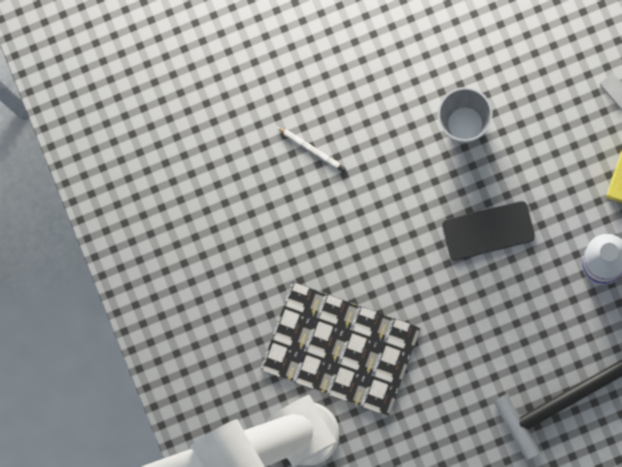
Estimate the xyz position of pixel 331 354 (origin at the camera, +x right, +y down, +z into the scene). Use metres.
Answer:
(0.034, 0.199, 3.952)

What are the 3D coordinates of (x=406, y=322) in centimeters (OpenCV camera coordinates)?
(15.8, 14.6, 395.1)

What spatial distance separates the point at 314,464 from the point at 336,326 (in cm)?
23.0

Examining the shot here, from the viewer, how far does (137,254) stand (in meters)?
4.002

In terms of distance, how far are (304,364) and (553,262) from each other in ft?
1.454

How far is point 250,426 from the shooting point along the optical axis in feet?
12.980

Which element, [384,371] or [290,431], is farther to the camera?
[384,371]

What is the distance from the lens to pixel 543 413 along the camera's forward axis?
12.802 ft

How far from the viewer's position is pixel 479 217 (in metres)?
3.963

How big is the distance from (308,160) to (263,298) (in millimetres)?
242

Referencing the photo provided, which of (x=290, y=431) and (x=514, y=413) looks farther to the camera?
(x=514, y=413)

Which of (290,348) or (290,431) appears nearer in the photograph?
(290,431)

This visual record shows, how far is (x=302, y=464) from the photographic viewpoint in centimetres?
391.2

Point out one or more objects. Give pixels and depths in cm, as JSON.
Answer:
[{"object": "pencil", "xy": [313, 150], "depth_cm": 399.3}, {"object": "cup", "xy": [465, 114], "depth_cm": 398.8}]

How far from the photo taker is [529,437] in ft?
12.800

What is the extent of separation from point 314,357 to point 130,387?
77.2cm

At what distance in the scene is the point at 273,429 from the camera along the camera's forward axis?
3.615 metres

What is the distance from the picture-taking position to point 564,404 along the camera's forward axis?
390.3 cm
